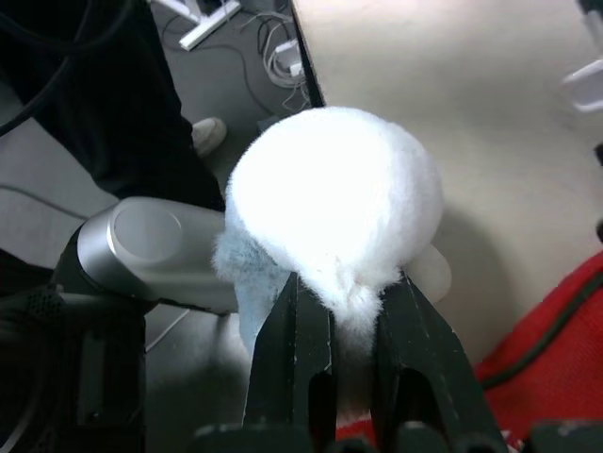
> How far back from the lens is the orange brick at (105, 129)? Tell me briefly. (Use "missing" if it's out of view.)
missing
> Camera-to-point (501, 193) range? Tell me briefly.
Approximately 14.0cm.
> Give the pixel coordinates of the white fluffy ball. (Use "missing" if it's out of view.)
(334, 197)
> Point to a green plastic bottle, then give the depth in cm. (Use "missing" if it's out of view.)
missing
